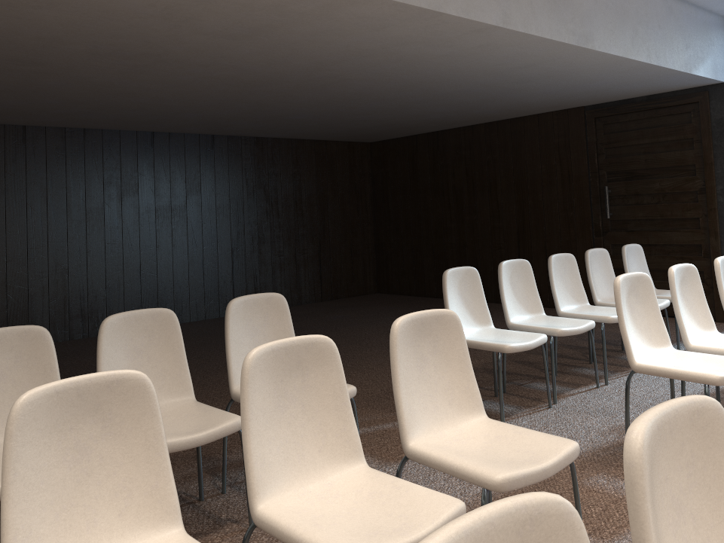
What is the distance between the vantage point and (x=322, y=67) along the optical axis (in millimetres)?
5065

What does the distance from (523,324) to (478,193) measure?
4728 mm

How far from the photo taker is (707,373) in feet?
10.3

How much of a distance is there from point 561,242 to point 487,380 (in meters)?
3.66

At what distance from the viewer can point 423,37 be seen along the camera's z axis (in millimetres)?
4302

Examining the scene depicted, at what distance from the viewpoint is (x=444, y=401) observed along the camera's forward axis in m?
2.60

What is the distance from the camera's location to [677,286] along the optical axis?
3.90m

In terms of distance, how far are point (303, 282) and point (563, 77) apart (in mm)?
5194

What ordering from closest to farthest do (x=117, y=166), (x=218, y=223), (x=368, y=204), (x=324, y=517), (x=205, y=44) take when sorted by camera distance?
(x=324, y=517) < (x=205, y=44) < (x=117, y=166) < (x=218, y=223) < (x=368, y=204)

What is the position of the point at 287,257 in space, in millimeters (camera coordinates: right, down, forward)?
(-1086, -206, 9679)

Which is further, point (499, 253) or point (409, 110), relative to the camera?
point (499, 253)

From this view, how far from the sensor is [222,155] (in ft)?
29.2

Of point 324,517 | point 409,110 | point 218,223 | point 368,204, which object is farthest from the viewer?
point 368,204

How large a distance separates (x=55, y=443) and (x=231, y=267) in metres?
7.47

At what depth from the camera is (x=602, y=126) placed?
7.64 metres

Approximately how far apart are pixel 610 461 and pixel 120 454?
2.52 m

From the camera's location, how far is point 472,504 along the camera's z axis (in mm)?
3045

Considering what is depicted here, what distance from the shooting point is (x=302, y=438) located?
84.6 inches

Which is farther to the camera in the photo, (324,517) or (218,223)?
(218,223)

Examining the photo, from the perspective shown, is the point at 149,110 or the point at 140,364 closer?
the point at 140,364

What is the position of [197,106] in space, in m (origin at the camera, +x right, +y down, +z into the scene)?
(-1.68, -1.67, 6.57)

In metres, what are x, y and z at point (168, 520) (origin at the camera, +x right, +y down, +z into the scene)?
(-0.50, 0.64, 1.83)

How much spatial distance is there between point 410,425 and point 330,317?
614 cm
